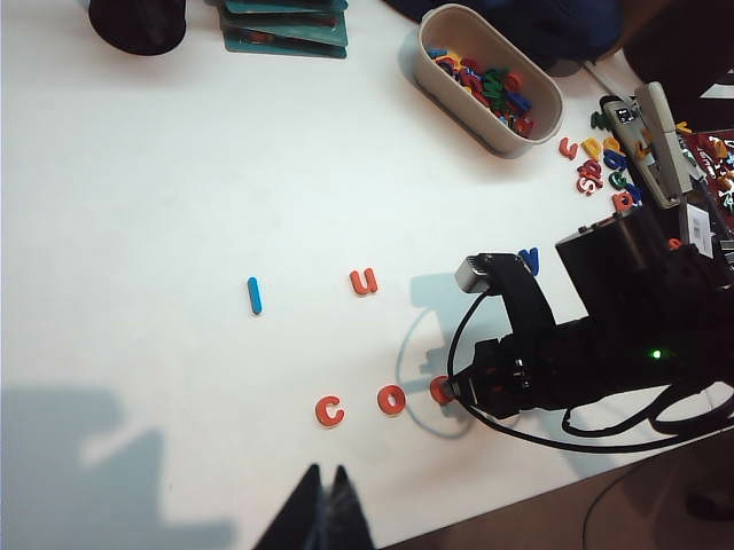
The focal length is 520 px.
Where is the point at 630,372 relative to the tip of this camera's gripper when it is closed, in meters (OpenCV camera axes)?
(0.171, 0.024, 0.239)

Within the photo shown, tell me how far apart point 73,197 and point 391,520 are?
0.366 meters

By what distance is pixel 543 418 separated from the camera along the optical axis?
507mm

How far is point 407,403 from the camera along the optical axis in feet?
1.520

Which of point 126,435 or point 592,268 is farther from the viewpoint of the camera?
point 126,435

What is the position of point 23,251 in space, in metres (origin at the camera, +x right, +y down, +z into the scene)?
(-0.266, -0.019, 0.394)

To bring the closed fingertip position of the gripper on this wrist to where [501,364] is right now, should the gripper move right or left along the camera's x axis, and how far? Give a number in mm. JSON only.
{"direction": "right", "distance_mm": 102}

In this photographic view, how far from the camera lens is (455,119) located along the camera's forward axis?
0.604m

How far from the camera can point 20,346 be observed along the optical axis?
0.372 m

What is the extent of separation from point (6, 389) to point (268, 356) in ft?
0.597

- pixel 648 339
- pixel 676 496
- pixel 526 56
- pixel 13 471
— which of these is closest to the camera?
pixel 648 339

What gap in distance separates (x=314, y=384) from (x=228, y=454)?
86mm

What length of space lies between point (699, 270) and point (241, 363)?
1.085 feet

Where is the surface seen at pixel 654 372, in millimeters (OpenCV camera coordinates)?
(171, 59, 323)

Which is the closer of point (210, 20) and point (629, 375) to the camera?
point (629, 375)

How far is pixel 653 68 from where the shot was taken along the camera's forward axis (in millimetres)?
753

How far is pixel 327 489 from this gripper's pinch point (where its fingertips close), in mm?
348

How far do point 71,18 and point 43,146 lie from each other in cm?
13.7

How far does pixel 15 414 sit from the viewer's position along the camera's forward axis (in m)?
0.358

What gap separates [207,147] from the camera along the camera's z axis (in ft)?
1.569

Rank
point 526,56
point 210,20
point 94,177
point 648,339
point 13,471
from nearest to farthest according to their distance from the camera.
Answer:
point 648,339, point 13,471, point 94,177, point 210,20, point 526,56

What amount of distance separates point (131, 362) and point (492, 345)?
0.276 metres

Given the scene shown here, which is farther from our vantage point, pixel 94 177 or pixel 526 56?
pixel 526 56

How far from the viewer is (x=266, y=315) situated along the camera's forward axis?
1.458 feet

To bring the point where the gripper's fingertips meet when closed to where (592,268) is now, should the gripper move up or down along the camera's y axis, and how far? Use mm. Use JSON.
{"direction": "up", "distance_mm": 43}

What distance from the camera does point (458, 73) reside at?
606 mm

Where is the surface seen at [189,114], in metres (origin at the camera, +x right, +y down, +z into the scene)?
(-0.173, -0.151, 0.484)
